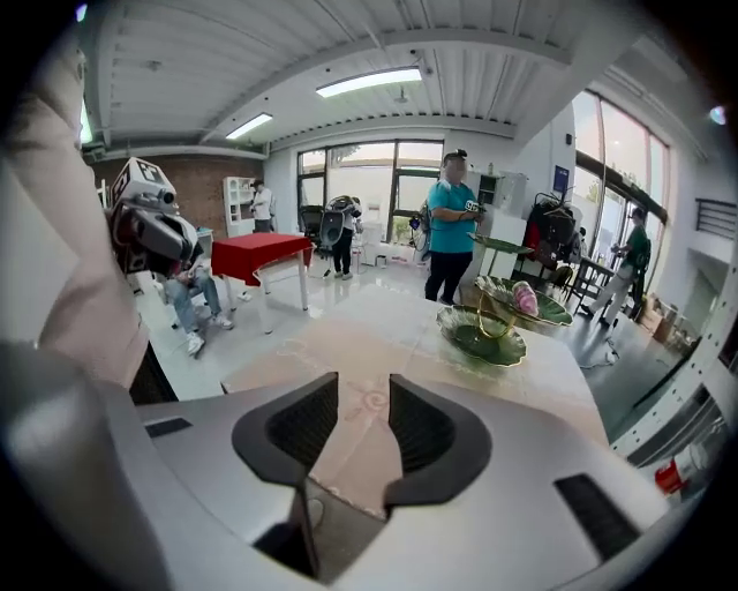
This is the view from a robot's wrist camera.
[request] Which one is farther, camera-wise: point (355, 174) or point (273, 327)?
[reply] point (355, 174)
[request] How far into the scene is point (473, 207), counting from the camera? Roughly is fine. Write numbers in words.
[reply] one hundred twenty-one centimetres
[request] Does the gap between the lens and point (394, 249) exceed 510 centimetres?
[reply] nope
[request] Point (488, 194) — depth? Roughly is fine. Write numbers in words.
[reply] two hundred fifteen centimetres
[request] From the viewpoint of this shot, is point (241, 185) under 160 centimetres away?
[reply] nope
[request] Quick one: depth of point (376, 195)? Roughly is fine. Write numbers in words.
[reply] three hundred forty-nine centimetres
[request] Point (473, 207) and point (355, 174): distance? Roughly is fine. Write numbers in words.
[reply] three hundred seventeen centimetres
